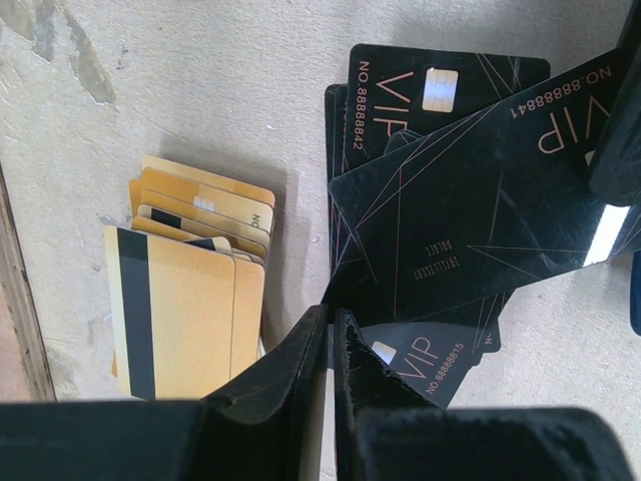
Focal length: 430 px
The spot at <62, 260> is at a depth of 0.218 metres.
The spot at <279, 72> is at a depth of 0.152 metres.
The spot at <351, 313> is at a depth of 0.132 metres.
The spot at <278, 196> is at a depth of 0.171 metres.
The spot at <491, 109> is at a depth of 0.111 metres.
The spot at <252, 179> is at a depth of 0.171 metres.
